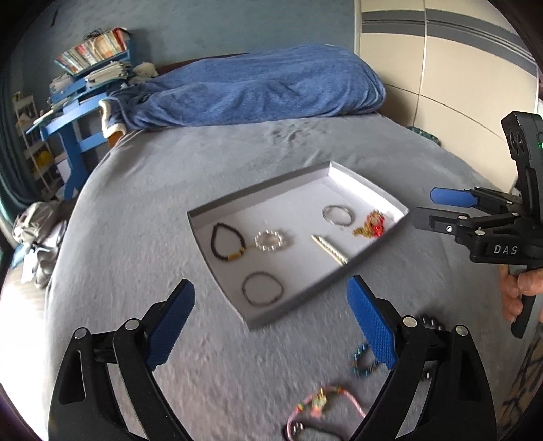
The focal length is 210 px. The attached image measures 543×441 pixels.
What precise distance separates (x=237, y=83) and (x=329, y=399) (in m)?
1.046

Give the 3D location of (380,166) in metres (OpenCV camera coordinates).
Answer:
(0.279, -0.147, 0.470)

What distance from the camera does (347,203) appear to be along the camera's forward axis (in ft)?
1.146

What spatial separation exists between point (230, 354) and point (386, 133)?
34.47 inches

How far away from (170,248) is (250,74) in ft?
3.161

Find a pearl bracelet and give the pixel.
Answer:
(280, 242)

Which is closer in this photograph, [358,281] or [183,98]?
[358,281]

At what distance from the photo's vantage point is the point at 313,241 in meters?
0.288

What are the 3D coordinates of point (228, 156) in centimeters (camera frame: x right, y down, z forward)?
(-10.9, -17.2, 50.4)

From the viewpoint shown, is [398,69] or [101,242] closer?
[101,242]

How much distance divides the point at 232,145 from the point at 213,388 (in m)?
0.564

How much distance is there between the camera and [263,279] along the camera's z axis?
243 millimetres

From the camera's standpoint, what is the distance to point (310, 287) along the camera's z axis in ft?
0.643

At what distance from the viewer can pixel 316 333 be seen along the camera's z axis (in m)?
0.192

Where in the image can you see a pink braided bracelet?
(319, 403)

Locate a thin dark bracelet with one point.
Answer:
(261, 303)

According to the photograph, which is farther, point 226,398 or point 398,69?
point 398,69

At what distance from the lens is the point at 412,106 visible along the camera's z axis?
1.124 metres

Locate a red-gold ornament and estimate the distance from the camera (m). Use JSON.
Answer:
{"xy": [371, 225], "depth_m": 0.292}

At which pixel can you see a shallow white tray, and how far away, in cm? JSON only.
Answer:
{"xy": [258, 193], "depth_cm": 34.2}

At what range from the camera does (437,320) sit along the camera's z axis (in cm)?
17.5

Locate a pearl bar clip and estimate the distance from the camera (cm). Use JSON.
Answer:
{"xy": [331, 249], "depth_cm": 27.2}

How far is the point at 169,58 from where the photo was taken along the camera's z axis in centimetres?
104.3
